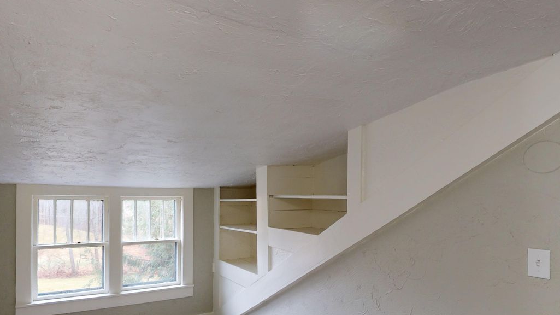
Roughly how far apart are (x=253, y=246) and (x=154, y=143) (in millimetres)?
2309

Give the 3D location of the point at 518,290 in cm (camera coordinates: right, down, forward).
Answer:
(91, 54, 146)

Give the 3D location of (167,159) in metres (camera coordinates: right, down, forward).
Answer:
(-0.84, 0.03, 2.33)

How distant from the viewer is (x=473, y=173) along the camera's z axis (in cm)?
163

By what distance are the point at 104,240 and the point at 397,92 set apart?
9.45ft

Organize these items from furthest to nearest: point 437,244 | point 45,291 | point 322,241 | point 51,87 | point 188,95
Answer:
point 45,291, point 322,241, point 437,244, point 188,95, point 51,87

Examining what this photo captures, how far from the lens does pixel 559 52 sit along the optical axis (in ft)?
4.66

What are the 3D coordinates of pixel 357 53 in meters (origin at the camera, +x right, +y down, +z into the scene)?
(0.25, -0.35, 1.30)

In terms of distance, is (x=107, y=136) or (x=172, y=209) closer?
(x=107, y=136)

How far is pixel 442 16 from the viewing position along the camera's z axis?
1117 millimetres

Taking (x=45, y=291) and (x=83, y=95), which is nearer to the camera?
(x=83, y=95)

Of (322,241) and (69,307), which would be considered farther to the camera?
(69,307)

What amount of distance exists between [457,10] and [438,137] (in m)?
0.77

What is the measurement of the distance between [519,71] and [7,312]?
3.80 meters

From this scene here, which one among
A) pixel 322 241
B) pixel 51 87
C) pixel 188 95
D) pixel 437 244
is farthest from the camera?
pixel 322 241

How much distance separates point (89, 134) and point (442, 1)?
1599 mm

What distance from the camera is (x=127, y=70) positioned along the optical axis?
117 centimetres

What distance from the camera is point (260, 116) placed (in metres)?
1.77

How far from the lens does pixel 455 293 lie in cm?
163

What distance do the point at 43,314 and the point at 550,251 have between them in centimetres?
351

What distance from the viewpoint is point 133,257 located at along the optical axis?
320cm

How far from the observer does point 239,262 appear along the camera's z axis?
3.49 meters

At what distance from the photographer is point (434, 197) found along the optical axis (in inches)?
68.1
